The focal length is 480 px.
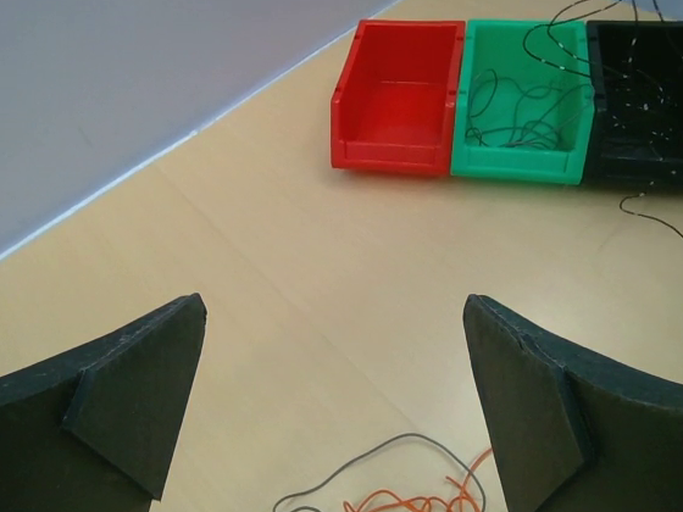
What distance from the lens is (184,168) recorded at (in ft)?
1.829

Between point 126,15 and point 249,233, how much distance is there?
244 millimetres

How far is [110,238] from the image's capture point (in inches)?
20.17

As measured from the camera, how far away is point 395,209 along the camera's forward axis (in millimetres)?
482

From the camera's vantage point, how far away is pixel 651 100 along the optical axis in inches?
19.92

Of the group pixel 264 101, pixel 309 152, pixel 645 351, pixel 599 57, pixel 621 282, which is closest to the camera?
pixel 645 351

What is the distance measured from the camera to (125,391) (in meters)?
0.101

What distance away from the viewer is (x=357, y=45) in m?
0.510

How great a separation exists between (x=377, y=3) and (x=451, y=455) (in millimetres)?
612

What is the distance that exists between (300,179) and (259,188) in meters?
0.046

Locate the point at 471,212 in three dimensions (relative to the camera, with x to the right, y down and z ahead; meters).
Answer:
(0.128, -0.043, 0.466)

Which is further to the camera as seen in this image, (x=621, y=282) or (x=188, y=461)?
(x=621, y=282)

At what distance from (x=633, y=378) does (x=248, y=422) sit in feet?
1.131

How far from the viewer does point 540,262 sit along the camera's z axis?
424 mm

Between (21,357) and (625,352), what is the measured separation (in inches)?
20.68

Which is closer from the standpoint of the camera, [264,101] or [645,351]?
[645,351]

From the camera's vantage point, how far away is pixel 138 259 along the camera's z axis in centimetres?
49.1

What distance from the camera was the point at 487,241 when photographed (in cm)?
44.4

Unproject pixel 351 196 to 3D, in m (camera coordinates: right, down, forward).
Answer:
(0.011, -0.062, 0.498)

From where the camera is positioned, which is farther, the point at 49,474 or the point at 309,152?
the point at 309,152

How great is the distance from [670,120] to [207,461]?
553mm

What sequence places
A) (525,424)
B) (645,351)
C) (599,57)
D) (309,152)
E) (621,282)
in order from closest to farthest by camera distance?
(525,424)
(645,351)
(621,282)
(599,57)
(309,152)

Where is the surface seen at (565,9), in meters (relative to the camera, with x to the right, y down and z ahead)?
(0.302, -0.334, 0.629)
